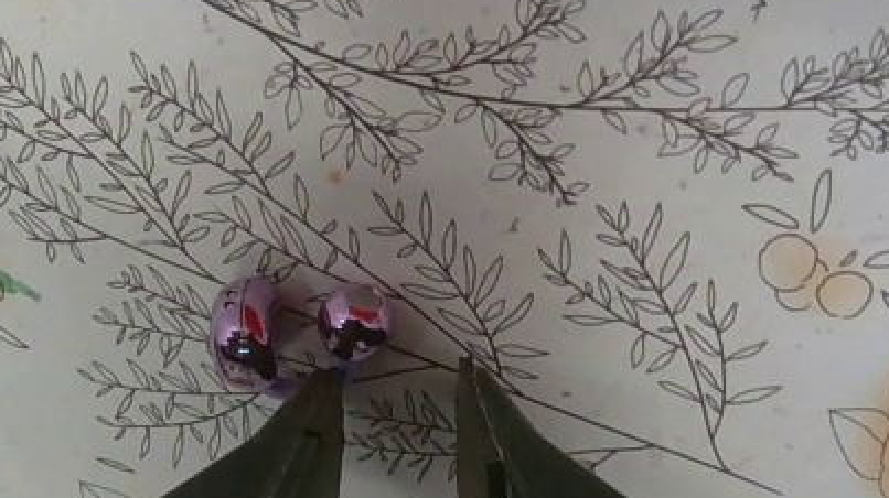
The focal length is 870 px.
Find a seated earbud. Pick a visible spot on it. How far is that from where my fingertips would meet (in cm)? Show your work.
Where the fingertips would meet: pixel (398, 388), depth ≈ 14.9 cm
Seated earbud: pixel (354, 316), depth ≈ 14.4 cm
Forward = object depth - fingertip depth = 14.4 - 14.9 = -0.5 cm
Right of the fingertips ≈ -0.7 cm
Down from the fingertips ≈ -1.3 cm
Distance = √(forward² + right² + down²) = √((-0.5)² + (-0.7)² + (-1.3)²) = 1.6 cm
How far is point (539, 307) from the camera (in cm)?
14.5
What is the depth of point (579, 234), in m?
0.139
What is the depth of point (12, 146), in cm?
14.8
